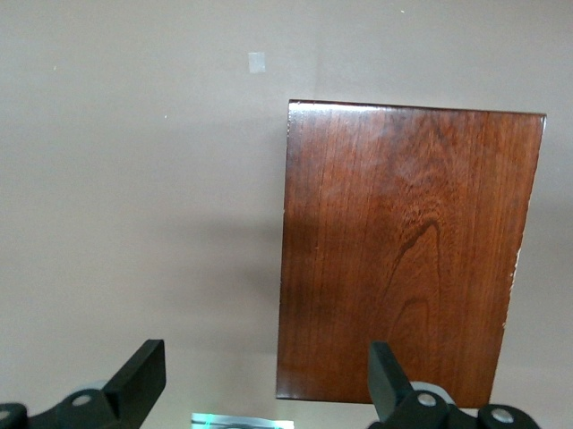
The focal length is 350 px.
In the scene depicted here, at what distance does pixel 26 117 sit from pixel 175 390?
539 mm

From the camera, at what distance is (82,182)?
572 millimetres

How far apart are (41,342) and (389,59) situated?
78.0cm

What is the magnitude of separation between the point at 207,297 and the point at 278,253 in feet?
0.495

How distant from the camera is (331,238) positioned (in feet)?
1.211

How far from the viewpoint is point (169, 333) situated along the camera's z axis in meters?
0.627

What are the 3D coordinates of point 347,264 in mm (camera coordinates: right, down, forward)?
(63, 50, 375)

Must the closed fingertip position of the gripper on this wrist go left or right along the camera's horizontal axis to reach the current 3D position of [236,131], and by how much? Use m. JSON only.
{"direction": "left", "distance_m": 0.073}

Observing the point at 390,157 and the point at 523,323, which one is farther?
the point at 523,323

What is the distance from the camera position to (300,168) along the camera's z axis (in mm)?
354

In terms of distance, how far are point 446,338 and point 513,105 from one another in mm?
384

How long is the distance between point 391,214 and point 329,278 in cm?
9.6

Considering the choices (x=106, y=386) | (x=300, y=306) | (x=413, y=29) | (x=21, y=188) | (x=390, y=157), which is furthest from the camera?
(x=21, y=188)

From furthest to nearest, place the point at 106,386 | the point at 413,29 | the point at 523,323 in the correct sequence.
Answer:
the point at 523,323, the point at 413,29, the point at 106,386

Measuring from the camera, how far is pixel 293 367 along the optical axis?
403 mm

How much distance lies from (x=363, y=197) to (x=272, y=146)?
0.789 feet

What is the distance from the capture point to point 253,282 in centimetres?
60.5

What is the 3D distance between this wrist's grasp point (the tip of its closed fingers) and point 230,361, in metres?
0.524

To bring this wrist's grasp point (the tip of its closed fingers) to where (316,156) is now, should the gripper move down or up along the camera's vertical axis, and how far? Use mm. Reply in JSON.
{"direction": "up", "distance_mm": 124}

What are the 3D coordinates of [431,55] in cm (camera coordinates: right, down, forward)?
(21.7, -24.7, 52.3)

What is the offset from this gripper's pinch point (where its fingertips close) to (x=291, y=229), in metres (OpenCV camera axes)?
(0.013, -0.051, 0.203)

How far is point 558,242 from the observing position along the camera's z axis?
1.908 ft

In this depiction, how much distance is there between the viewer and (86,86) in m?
0.540

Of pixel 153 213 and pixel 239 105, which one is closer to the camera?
pixel 239 105

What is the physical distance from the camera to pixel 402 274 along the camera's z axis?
0.377 metres

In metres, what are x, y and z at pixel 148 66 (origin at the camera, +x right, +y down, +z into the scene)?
(-0.218, -0.235, 0.532)
